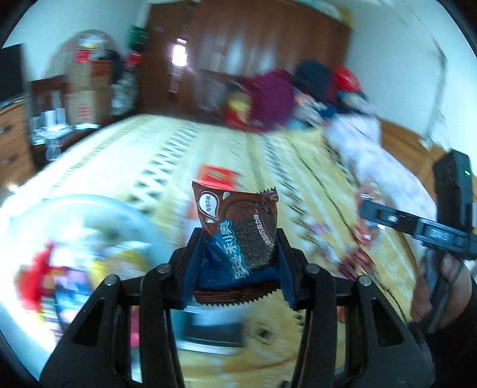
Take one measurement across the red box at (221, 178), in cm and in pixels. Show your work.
Actual size ~ 7.9 cm
Endpoints: (198, 174), (236, 182)
Apparent size = sqrt((236 - 198)**2 + (182 - 174)**2) = 39 px
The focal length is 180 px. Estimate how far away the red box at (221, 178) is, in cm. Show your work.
Distance = focal length * actual size / apparent size = 180 * 7.9 / 39 = 36.5 cm
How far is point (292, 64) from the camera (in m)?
1.616
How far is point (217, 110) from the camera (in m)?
1.861
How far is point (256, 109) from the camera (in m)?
1.526
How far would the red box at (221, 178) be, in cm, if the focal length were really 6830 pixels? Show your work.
Distance = focal length * actual size / apparent size = 6830 * 7.9 / 39 = 1383.5 cm
